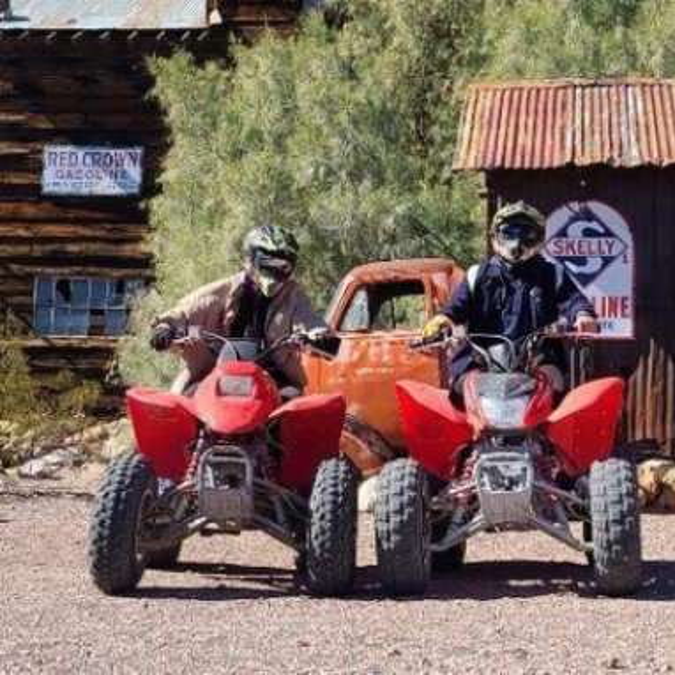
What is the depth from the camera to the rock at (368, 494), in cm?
1251.6
